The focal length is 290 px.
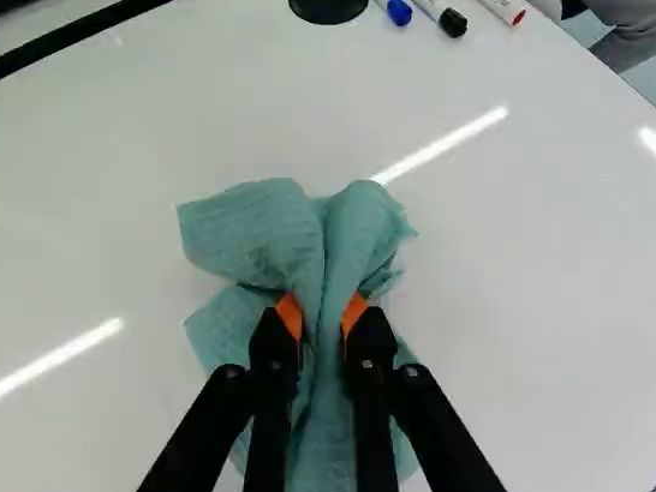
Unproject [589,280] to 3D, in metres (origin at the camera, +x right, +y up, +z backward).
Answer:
(0.199, -0.026, -0.220)

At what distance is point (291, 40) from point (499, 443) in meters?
0.392

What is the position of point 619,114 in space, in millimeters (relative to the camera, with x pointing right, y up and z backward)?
(277, 125, -275)

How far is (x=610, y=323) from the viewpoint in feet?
0.688

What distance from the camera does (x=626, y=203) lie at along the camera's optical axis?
243 millimetres

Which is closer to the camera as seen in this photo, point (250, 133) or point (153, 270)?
point (153, 270)

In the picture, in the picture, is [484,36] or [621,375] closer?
[621,375]

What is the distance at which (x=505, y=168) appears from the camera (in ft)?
0.831

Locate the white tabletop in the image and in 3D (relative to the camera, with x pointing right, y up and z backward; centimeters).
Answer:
(72, 228), at (-20.8, 1.4, -22.7)

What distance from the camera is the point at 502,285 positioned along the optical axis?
21.8 centimetres

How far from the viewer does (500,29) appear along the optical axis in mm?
312

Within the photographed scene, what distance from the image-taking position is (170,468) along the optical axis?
0.284ft

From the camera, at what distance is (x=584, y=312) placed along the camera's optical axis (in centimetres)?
21.2

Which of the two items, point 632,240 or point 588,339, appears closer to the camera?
point 588,339

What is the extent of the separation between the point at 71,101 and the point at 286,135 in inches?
8.47

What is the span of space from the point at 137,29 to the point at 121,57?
0.042 metres

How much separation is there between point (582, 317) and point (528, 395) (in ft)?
0.238

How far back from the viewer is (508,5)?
0.306 m
